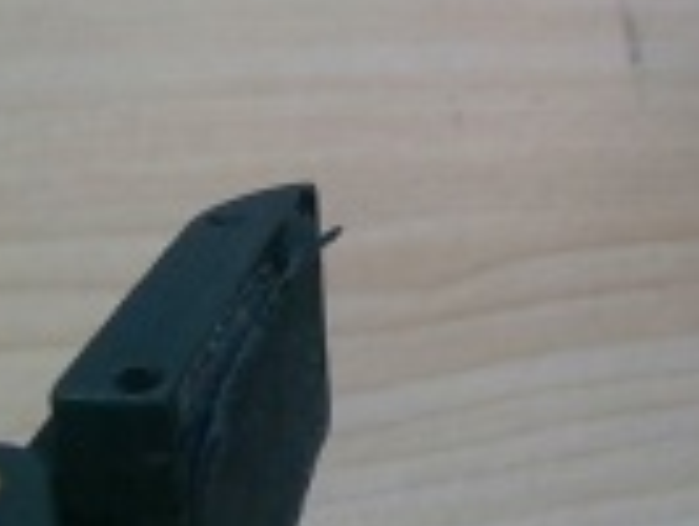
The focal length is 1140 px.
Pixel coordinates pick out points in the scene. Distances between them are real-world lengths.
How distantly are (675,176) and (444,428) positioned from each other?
7.7 cm

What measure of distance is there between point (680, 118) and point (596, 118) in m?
0.019

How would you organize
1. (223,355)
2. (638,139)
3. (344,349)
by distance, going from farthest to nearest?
(638,139) > (344,349) > (223,355)

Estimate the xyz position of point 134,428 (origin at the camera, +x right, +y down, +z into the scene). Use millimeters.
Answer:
(-12, 10, 71)

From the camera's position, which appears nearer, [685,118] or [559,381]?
[559,381]

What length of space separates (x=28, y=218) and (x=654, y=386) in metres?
0.127

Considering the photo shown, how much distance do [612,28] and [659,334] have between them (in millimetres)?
86

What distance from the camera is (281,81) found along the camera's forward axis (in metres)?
0.258

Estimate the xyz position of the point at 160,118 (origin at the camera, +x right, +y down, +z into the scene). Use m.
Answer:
(-0.040, -0.031, 0.253)

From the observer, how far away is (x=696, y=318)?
0.213 m

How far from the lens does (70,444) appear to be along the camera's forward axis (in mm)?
72

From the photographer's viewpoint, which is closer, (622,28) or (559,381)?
(559,381)

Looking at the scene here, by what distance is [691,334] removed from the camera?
21.1 centimetres

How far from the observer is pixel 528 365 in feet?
0.686

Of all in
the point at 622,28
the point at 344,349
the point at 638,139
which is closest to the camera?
the point at 344,349

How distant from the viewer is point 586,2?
26.9cm

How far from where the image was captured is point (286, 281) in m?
0.087

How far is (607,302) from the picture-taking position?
216 millimetres

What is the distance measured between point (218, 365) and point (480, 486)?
12.7 centimetres

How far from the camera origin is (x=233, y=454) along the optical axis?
7.8 cm

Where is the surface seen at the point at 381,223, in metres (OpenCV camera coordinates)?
(0.007, -0.008, 0.232)

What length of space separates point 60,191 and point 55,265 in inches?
0.75

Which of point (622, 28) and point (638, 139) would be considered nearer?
point (638, 139)
